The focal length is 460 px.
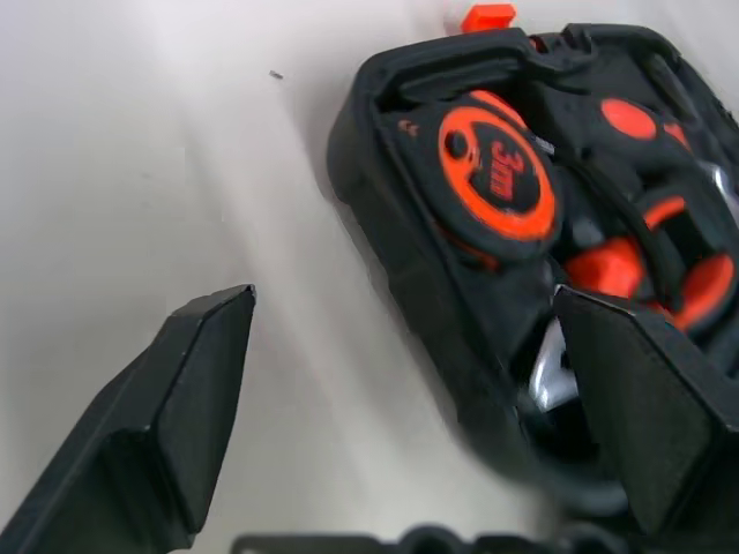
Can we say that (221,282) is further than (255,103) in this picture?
No

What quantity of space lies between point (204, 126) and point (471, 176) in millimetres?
76

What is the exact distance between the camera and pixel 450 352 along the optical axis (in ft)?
0.413

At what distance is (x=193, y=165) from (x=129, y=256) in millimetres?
30

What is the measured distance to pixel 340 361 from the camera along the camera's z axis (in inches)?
4.75

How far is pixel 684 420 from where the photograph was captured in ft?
0.205

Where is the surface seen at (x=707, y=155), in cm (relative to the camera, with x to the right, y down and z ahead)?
(14.4, -5.3, 19.1)

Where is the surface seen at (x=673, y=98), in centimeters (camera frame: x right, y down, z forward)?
(13.7, -8.2, 20.2)

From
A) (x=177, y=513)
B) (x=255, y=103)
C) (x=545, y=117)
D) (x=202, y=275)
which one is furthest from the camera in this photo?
(x=545, y=117)

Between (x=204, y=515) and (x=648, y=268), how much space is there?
0.495 ft

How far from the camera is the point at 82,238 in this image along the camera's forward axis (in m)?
0.104

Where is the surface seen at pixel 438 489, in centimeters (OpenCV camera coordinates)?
(1.8, 5.6, 12.1)

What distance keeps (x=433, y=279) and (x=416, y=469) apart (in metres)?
0.050

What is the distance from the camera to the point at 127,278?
10.5 cm

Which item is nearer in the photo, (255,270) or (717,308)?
(255,270)

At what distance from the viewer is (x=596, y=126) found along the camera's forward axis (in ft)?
0.553

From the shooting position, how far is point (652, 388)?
6.9 cm

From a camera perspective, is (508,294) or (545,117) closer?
(508,294)

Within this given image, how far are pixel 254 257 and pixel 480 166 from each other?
6.9cm

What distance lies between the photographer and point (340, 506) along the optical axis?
0.108 metres

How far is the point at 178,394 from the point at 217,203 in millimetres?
69

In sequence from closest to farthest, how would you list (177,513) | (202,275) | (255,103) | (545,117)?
(177,513) → (202,275) → (255,103) → (545,117)

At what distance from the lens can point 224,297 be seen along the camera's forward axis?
0.094 meters
